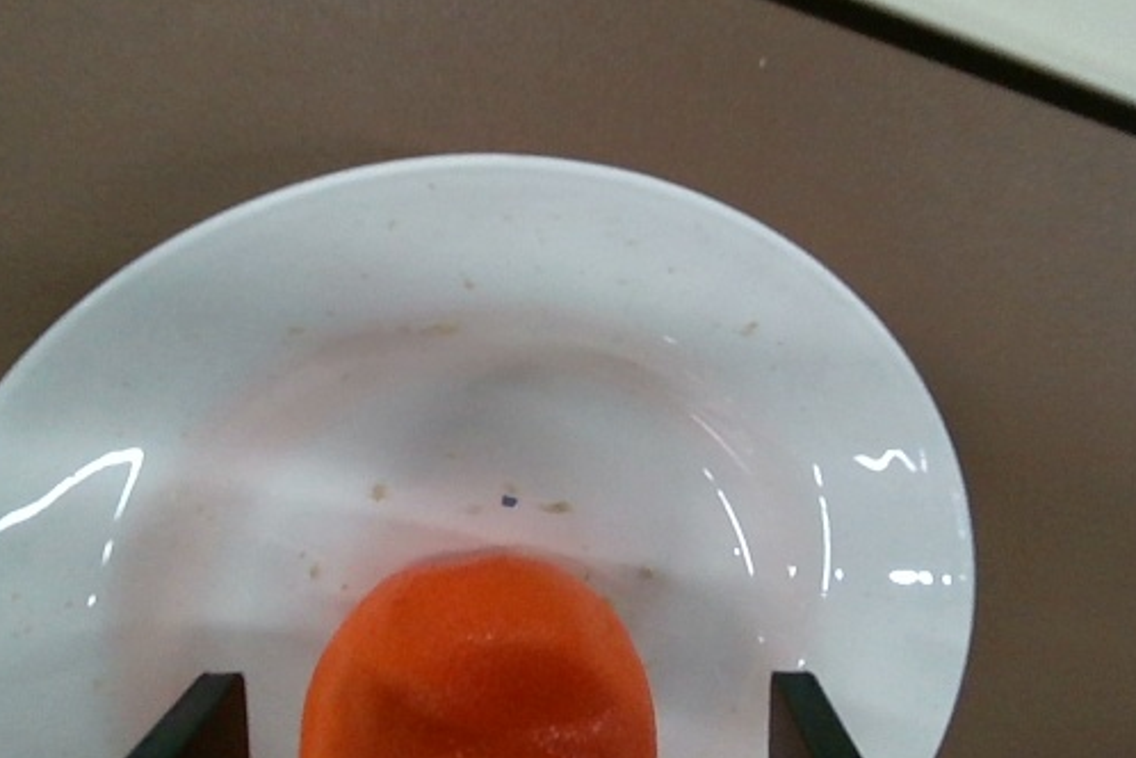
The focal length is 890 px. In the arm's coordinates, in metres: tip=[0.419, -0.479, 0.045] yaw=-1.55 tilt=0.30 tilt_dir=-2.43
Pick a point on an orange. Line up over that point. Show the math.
Orange: pixel (480, 724)
Spot straight below the gripper: (511, 691)
Gap right in the image ≈ -0.007 m
Gap up in the image ≈ 0.000 m
Image right, in the arm's axes = (cos(yaw), sin(yaw)) = (cos(-1.55), sin(-1.55)) = (0.021, -1.000)
Image up, in the arm's axes = (-sin(yaw), cos(yaw)) = (1.000, 0.021)
Move = gap right × image right + gap up × image up = -0.007 × (0.021, -1.000) + 0.000 × (1.000, 0.021) = (0.000, 0.007) m
New position = tip + move = (0.419, -0.479) + (0.000, 0.007) = (0.419, -0.472) m
Length of the move = √(0.000² + 0.007²) = 0.007 m
Already lined up (within 0.02 m)? 0.007 < 0.02, so yes
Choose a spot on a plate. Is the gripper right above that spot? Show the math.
Plate: pixel (286, 393)
Spot straight below the gripper: (511, 691)
Gap right in the image ≈ -0.038 m
Gap up in the image ≈ 0.049 m
Image right, in the arm's axes = (cos(yaw), sin(yaw)) = (cos(-1.55), sin(-1.55)) = (0.021, -1.000)
Image up, in the arm's axes = (-sin(yaw), cos(yaw)) = (1.000, 0.021)
Move = gap right × image right + gap up × image up = -0.038 × (0.021, -1.000) + 0.049 × (1.000, 0.021) = (0.048, 0.039) m
New position = tip + move = (0.419, -0.479) + (0.048, 0.039) = (0.467, -0.440) m
Length of the move = √(0.048² + 0.039²) = 0.062 m
Lined up (within 0.02 m)? 0.062 ≥ 0.02, so no
